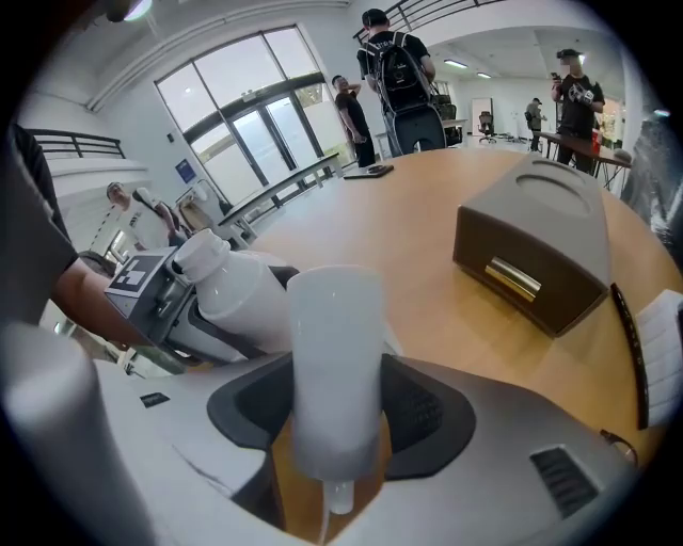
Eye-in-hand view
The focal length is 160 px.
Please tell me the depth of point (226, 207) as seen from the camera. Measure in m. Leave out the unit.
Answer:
3.517
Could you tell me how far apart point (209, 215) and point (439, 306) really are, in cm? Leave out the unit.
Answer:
510.0
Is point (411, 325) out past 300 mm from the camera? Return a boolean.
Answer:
false
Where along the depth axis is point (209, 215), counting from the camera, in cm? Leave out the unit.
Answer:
344.0
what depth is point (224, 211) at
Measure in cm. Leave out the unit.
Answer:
353.1
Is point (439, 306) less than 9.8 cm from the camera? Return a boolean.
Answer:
false
